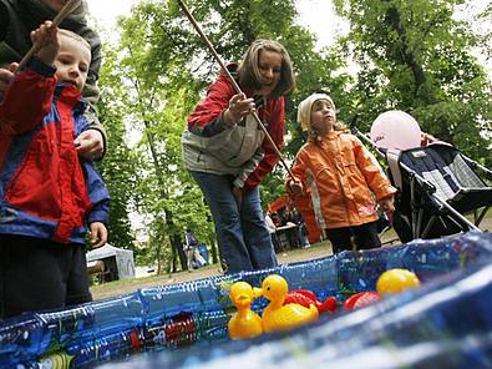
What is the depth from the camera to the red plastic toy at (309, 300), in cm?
111.2
